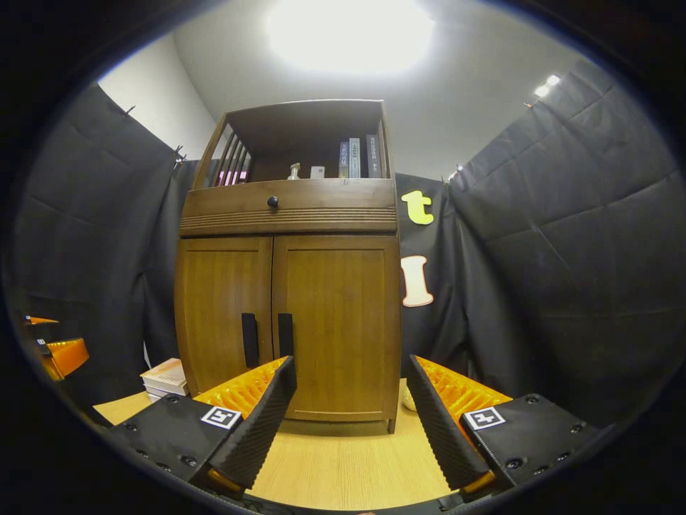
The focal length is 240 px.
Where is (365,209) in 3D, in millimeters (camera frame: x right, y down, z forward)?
(52, -126, 525)

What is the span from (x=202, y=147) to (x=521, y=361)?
104.00 inches

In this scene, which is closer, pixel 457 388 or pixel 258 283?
pixel 457 388

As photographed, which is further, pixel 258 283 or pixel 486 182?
pixel 486 182

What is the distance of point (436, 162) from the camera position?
1736 mm

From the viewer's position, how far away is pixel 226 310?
0.478m

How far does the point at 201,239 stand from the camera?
50.5 centimetres

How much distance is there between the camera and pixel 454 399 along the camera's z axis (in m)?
0.082

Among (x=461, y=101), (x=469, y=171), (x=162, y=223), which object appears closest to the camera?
(x=162, y=223)

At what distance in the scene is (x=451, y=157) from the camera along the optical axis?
1.743 meters

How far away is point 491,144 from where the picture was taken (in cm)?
97.2

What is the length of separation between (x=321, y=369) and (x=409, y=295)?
938 mm

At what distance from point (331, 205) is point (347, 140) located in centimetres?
53.9

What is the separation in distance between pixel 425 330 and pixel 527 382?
0.719m

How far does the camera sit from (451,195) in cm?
143.3

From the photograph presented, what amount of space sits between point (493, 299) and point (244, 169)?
54.02 inches

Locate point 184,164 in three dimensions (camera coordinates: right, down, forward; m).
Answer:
(-1.025, -0.680, 1.098)

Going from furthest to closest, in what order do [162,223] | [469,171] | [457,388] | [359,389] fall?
[469,171], [162,223], [359,389], [457,388]

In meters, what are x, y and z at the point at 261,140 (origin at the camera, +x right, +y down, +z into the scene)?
(-0.367, -0.585, 0.851)

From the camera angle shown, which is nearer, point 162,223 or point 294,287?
point 294,287

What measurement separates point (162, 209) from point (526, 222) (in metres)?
1.839

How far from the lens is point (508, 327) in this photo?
0.798m

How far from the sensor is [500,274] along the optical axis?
899 millimetres
